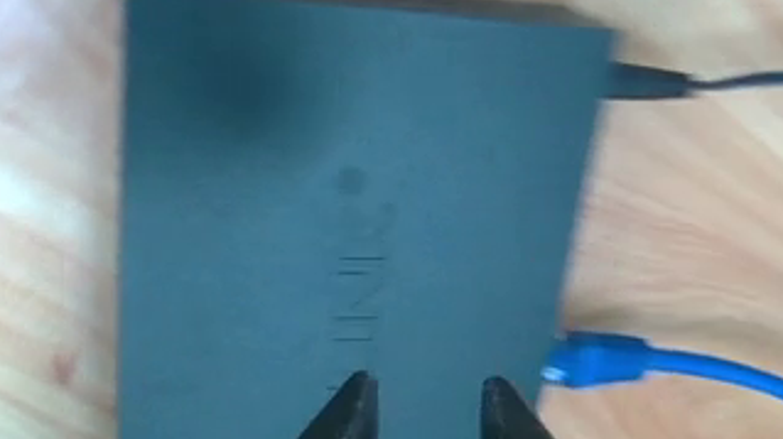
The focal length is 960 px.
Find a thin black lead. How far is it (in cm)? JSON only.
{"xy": [654, 84], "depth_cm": 21.6}
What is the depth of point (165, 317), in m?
0.20
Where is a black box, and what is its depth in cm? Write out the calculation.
Location: (342, 217)
Edge pixels: (122, 285), (554, 327)
Size in pixels = sqrt((554 - 122)**2 + (327 - 285)**2) = 434 px
Real size ~ 9.7 cm
Distance = focal length * real size / size in pixels = 960 * 9.7 / 434 = 21.5 cm
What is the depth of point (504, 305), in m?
0.22
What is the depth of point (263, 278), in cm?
19.9
